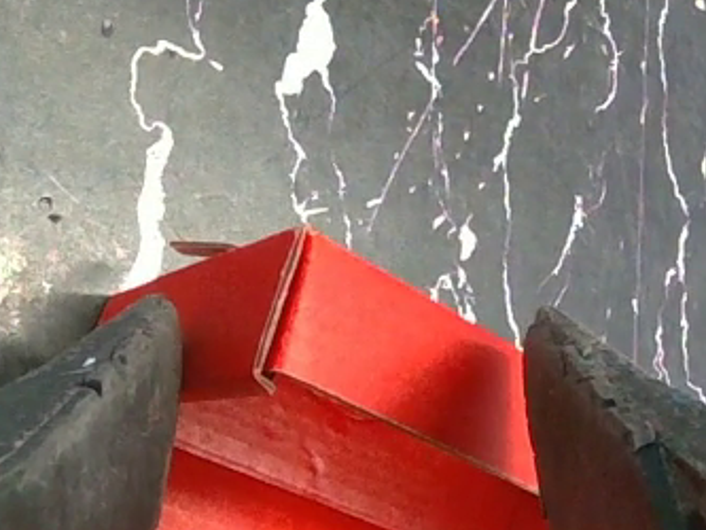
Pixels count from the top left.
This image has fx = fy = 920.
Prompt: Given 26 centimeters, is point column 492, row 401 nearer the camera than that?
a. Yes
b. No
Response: a

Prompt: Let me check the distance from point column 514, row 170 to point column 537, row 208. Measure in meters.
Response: 0.014 meters

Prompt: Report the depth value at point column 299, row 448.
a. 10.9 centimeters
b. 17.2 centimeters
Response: b

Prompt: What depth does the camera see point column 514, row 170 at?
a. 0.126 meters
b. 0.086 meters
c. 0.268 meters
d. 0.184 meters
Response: c

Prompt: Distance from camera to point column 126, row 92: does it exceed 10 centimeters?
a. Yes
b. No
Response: a

